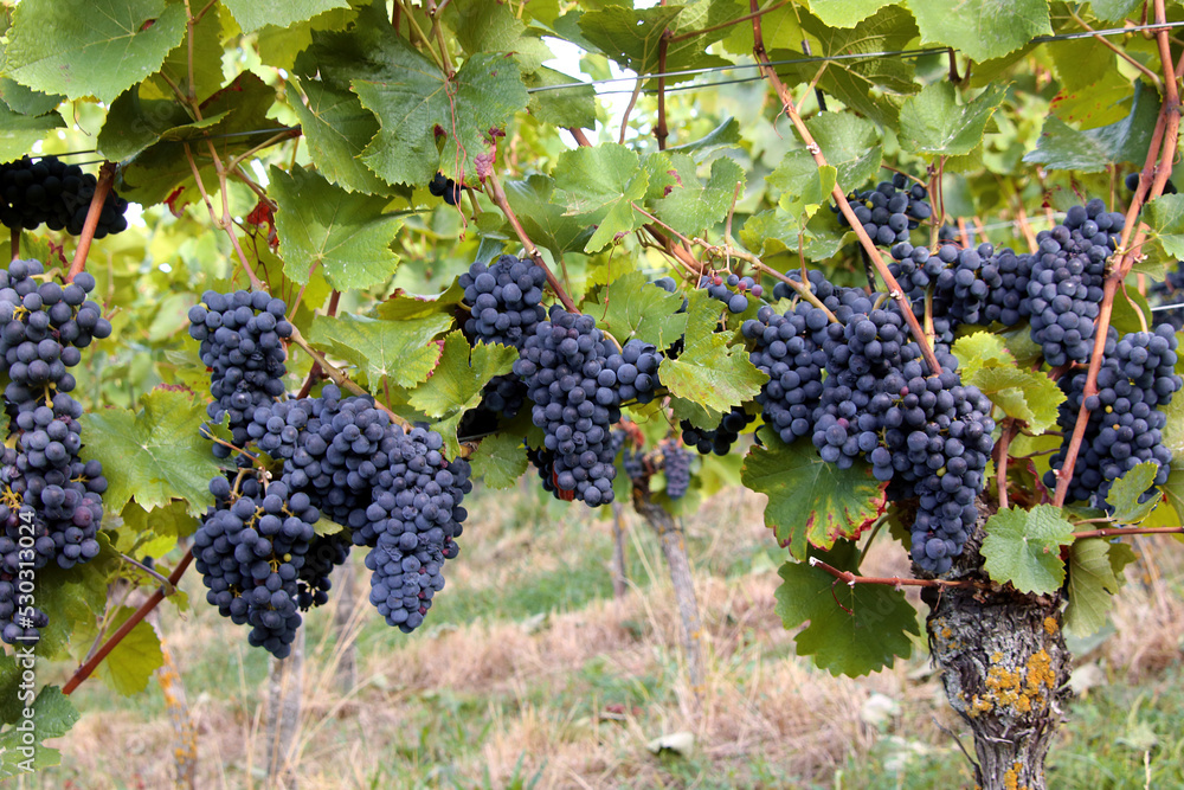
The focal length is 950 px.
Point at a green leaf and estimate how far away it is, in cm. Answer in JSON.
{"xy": [436, 114], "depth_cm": 68.3}
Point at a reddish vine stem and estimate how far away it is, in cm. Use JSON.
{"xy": [890, 578], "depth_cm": 73.0}
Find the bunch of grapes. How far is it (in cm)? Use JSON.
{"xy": [413, 527], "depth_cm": 64.9}
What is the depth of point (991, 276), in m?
0.729
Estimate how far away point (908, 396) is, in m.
0.634
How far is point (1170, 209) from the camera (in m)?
0.721
